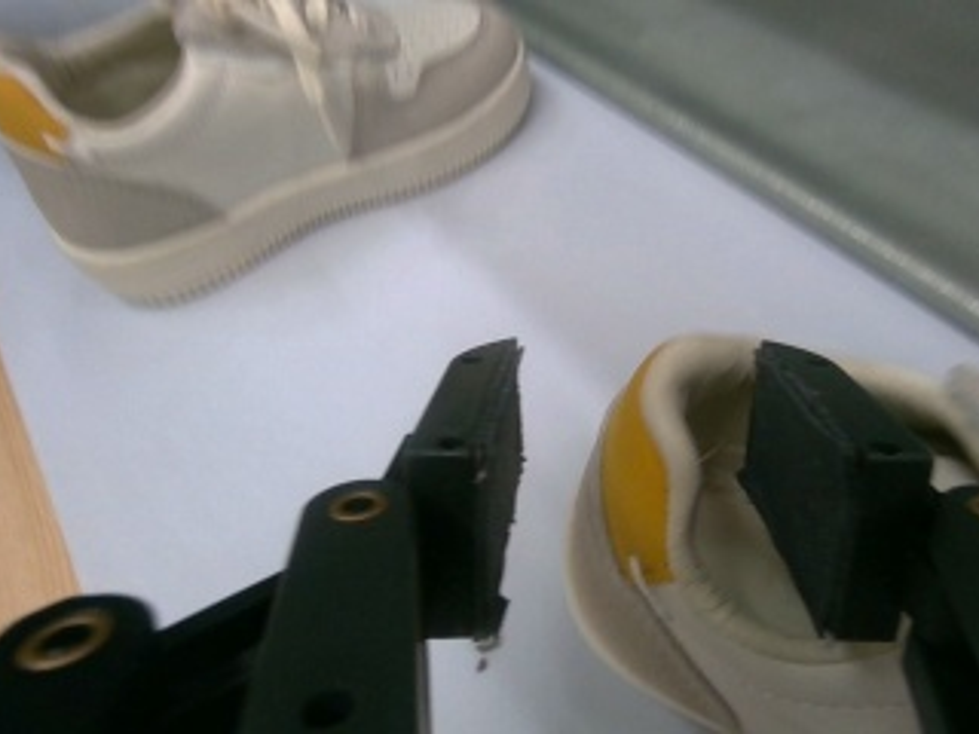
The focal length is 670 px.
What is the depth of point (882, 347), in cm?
18.1
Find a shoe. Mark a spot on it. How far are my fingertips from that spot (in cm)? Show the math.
Where the fingertips would meet: pixel (623, 405), depth ≈ 11.2 cm
Shoe: pixel (212, 120), depth ≈ 17.5 cm
Ahead = object depth − fingertip depth = 17.5 − 11.2 = 6.3 cm
Right of the fingertips ≈ -10.3 cm
Down from the fingertips ≈ -7.1 cm
Straight-line distance = √(ahead² + right² + down²) = √(6.3² + (-10.3)² + (-7.1)²) = 14.0 cm
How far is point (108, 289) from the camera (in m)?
0.201
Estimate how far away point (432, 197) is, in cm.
22.7
